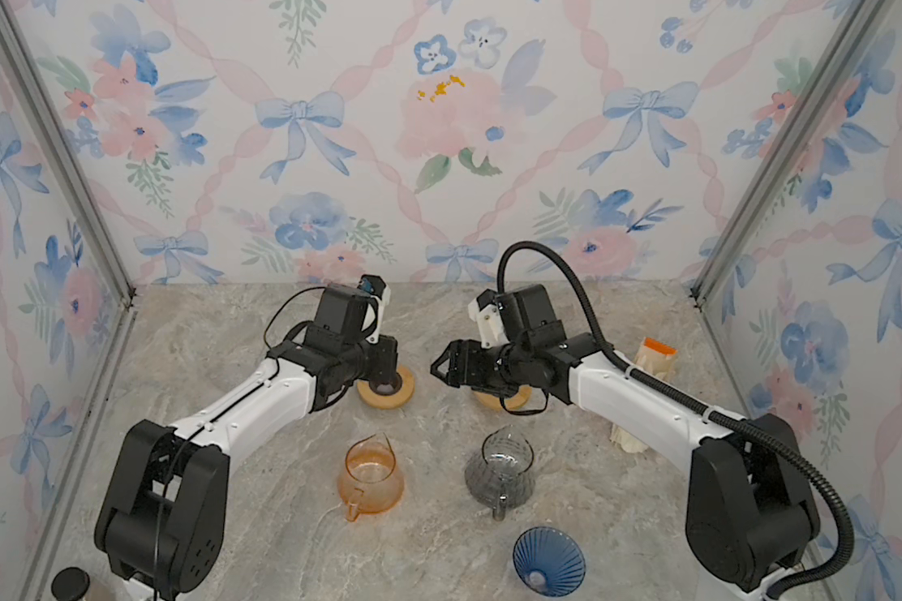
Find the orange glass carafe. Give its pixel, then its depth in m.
(371, 485), 0.951 m
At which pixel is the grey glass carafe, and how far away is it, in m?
(498, 478), 0.883 m
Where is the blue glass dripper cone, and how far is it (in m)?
(547, 561), 0.844 m
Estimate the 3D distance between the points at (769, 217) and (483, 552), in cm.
78.2
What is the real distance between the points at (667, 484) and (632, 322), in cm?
34.8
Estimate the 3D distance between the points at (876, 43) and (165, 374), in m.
1.206
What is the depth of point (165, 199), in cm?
110.3
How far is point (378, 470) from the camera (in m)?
0.971
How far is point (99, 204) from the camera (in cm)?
110.5
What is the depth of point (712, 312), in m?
1.263
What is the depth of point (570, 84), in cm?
94.7
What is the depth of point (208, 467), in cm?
49.4
